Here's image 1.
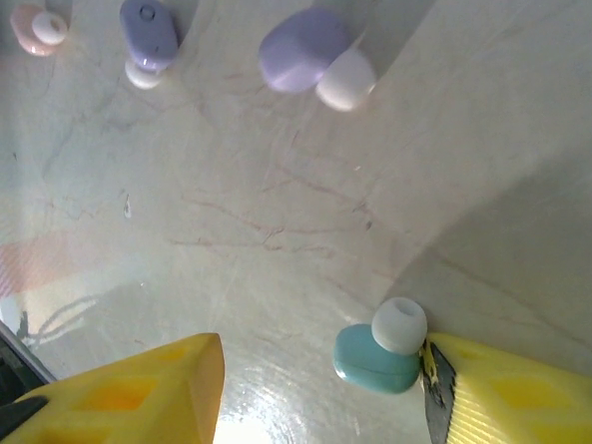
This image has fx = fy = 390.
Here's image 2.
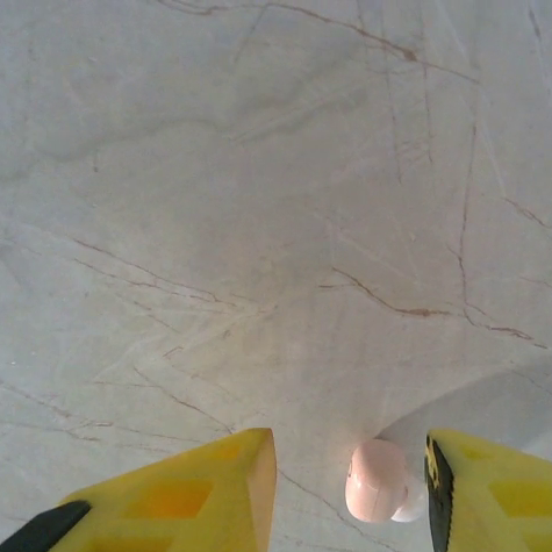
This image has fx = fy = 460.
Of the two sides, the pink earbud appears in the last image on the right.
